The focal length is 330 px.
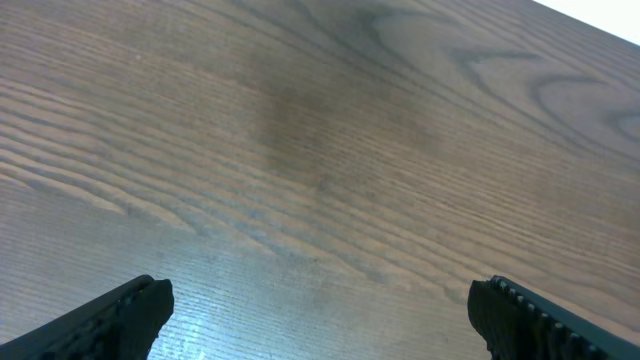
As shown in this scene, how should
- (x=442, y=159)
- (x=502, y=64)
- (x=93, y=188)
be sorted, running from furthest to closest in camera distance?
1. (x=502, y=64)
2. (x=442, y=159)
3. (x=93, y=188)

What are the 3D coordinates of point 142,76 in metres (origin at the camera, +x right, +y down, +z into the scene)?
(-0.161, -0.093, 0.289)

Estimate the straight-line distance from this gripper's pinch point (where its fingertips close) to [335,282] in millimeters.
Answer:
215

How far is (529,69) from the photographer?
1.184 feet

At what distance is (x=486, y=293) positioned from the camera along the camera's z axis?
0.296ft

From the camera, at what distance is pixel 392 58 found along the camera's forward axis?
0.333 metres

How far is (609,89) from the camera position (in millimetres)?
378

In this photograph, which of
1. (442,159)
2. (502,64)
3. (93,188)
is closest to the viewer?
(93,188)

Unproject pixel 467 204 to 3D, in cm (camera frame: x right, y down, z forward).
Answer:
(14.8, 2.5, 33.1)

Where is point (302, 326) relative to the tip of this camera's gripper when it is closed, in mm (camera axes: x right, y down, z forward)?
(-17, 98, 196)

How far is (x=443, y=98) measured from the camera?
0.339m

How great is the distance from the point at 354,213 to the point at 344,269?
53 millimetres

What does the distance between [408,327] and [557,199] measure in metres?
0.215

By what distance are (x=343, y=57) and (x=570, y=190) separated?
0.944 feet

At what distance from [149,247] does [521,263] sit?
36.1 cm

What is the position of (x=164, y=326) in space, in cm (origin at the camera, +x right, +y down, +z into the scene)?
(-13.4, 12.4, 27.2)

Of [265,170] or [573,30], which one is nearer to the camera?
[265,170]

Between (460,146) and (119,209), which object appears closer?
(119,209)

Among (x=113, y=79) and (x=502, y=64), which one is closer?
(x=113, y=79)

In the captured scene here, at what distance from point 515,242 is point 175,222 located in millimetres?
335

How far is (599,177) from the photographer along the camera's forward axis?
0.363m

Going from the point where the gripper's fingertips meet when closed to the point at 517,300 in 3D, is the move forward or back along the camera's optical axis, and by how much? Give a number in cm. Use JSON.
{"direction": "back", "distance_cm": 1.7}

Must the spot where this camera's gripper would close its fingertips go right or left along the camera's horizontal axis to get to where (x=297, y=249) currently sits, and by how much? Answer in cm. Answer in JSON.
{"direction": "left", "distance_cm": 2.2}

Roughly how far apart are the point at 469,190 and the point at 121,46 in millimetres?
359

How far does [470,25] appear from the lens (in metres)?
0.353

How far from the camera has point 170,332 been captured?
0.895 feet

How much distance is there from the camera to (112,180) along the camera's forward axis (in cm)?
27.6
